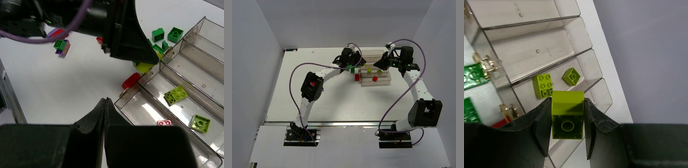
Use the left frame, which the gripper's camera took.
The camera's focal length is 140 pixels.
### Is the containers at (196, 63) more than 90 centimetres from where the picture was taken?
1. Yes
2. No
2.

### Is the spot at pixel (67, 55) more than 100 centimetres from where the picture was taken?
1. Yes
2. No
2.

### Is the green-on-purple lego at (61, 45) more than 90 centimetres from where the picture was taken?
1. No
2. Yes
1.

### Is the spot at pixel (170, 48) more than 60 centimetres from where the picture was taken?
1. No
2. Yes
1.

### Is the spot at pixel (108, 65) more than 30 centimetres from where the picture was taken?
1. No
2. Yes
2.

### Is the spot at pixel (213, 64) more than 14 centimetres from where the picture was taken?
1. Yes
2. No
1.

